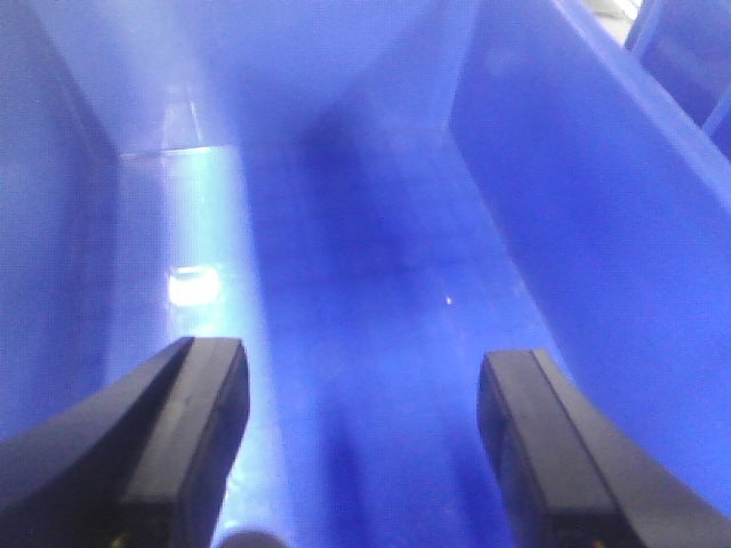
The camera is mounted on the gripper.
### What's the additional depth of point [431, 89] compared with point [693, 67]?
Approx. 6.8 cm.

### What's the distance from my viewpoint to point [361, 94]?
Approx. 46.8 cm.

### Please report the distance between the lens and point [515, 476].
Approx. 8.8 cm.

